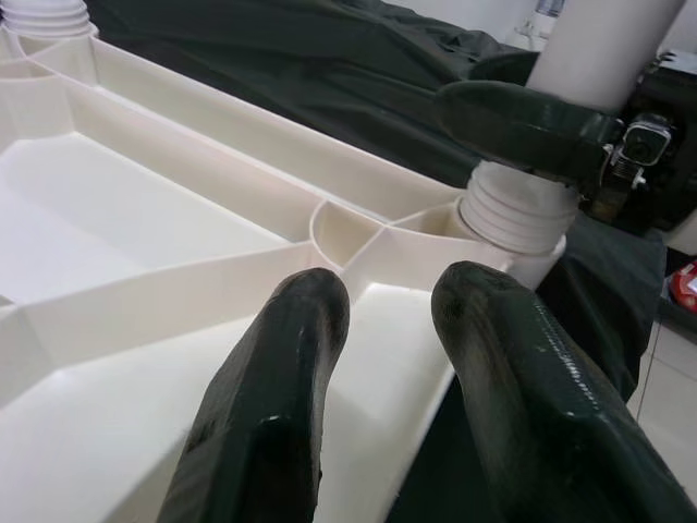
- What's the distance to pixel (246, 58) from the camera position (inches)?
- The depth is 14.3 in.
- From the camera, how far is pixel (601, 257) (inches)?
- Somewhere near 9.8 in.
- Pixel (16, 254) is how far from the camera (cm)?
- I'd estimate 16.1 cm.
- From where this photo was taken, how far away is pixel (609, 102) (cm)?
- Looks like 14.4 cm.
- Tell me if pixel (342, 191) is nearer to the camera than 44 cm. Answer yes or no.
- yes
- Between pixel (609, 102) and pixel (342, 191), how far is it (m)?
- Roughly 0.126 m.
